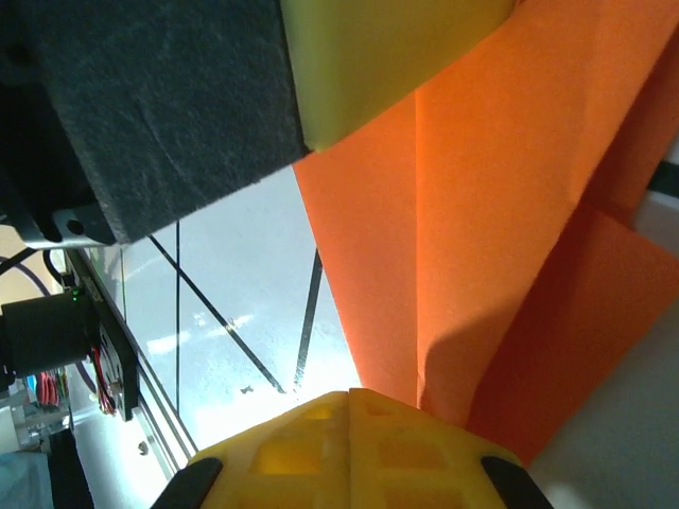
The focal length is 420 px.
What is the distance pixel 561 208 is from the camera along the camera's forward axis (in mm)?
65

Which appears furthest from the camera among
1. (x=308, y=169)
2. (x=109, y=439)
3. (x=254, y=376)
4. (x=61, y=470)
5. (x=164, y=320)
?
(x=61, y=470)

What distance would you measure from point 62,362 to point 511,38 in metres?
0.40

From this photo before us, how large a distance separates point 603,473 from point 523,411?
0.01 metres

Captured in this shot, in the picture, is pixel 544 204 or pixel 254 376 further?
pixel 254 376

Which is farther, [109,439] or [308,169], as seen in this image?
[109,439]

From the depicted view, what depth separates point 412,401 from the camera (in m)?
0.10

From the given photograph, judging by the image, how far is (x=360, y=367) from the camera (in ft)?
0.36

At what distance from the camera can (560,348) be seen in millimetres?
69

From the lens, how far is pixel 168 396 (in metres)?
0.26

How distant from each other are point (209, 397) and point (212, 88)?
0.18 m

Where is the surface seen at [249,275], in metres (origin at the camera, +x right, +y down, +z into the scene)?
(-0.031, 0.006, 0.148)

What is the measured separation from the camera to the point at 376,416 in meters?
0.08

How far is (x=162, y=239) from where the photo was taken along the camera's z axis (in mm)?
212

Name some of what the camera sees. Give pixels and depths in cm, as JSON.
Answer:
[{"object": "paper", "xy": [499, 212], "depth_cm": 7.2}]

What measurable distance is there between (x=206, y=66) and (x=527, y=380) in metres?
0.07

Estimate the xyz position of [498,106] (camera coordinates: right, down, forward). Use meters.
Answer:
(0.026, -0.025, 0.069)

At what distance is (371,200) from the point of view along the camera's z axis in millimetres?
97
